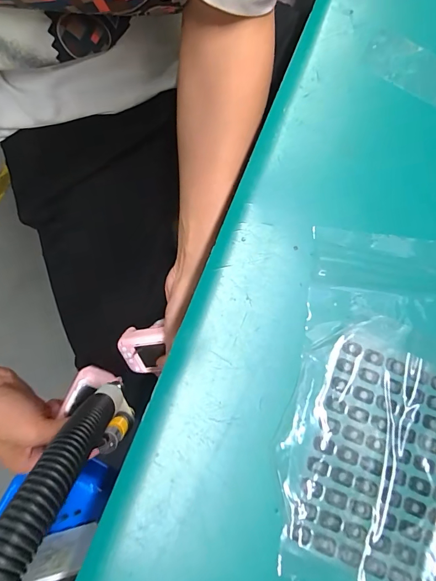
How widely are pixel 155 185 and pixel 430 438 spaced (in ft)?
1.256

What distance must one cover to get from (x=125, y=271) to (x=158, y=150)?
0.532 feet

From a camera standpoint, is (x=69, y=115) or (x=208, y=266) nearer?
(x=208, y=266)

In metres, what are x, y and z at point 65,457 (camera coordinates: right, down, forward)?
(-0.099, 0.106, 0.247)

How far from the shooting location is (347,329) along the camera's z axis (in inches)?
8.39

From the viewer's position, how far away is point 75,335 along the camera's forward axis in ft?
1.569

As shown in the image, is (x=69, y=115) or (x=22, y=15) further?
(x=69, y=115)

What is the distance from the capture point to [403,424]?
209 mm

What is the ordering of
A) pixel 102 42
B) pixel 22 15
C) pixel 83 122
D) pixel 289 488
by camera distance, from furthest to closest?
pixel 83 122, pixel 102 42, pixel 22 15, pixel 289 488

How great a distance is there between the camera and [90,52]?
31.7 centimetres

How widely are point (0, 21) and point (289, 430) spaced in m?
0.364

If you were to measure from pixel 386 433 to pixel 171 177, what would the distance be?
36.8cm

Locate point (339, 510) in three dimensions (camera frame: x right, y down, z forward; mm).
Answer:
(62, 110, 202)

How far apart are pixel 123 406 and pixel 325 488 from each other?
0.213m

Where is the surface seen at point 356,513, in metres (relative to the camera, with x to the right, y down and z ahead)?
(0.071, 0.112, 0.202)

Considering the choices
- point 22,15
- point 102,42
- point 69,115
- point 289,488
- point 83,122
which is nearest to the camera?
point 289,488

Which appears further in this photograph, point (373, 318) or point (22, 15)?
point (22, 15)

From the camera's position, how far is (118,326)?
46.0 centimetres

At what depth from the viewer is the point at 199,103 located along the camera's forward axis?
29.1 centimetres

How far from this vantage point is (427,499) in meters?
0.205

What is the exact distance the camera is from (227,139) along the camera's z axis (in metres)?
0.299

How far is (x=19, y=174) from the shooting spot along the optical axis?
1.367 feet

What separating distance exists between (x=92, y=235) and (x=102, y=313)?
9.9cm
